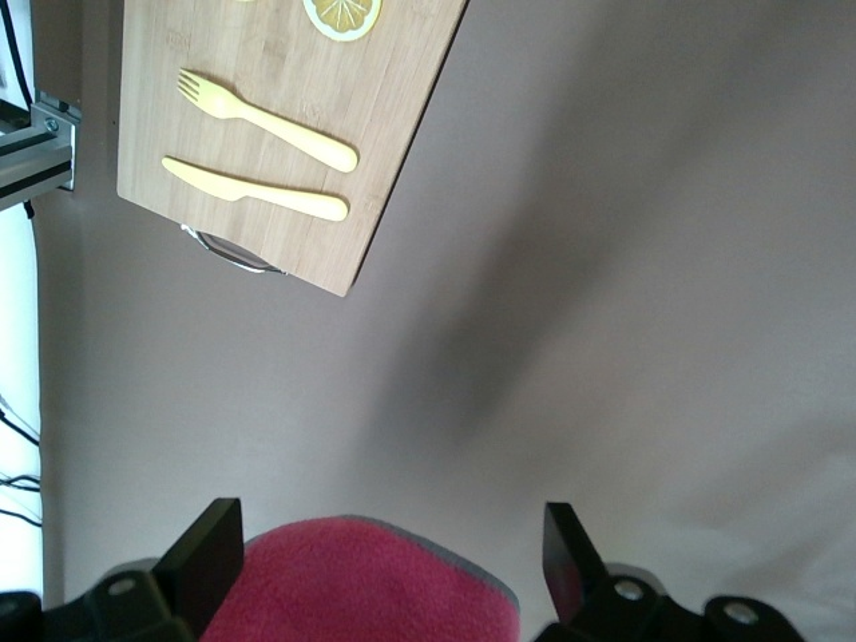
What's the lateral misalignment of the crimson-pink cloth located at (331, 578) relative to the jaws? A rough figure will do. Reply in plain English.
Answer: To line the gripper up with the crimson-pink cloth located at (331, 578), it needs to move 2 cm left.
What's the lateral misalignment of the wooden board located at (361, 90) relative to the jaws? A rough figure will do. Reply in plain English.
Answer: To line the gripper up with the wooden board located at (361, 90), it needs to move 4 cm left.
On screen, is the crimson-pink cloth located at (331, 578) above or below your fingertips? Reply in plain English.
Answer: In the photo, the crimson-pink cloth located at (331, 578) is below the fingertips.
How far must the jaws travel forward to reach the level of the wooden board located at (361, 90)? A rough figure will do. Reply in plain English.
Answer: The along-axis distance from the fingertips to the wooden board located at (361, 90) works out to 27 cm.
